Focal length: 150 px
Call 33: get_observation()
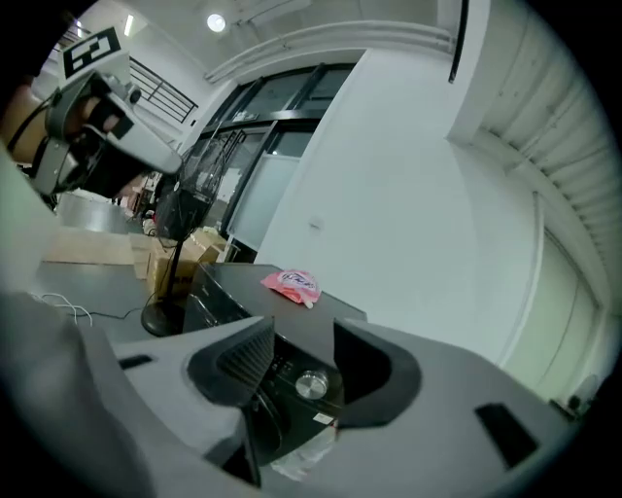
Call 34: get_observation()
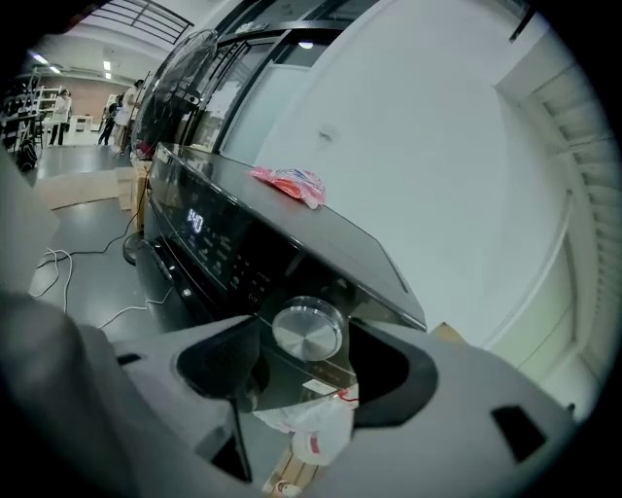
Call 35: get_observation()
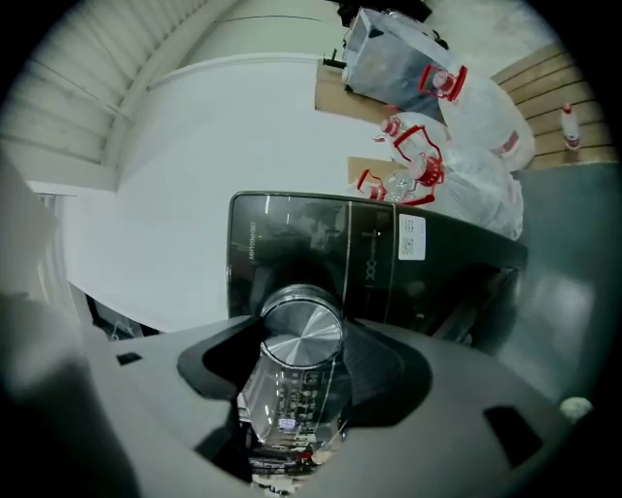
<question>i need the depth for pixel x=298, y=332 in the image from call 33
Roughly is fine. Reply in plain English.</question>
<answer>The distance between the camera and pixel x=298, y=332 in the image from call 33 comes out to 343 millimetres.</answer>
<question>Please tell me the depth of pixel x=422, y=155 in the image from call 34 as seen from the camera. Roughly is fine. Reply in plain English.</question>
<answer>The image puts pixel x=422, y=155 in the image from call 34 at a depth of 584 millimetres.</answer>
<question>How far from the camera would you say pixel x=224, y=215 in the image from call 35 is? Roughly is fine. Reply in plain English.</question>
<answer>The estimated depth of pixel x=224, y=215 in the image from call 35 from the camera is 806 millimetres.</answer>
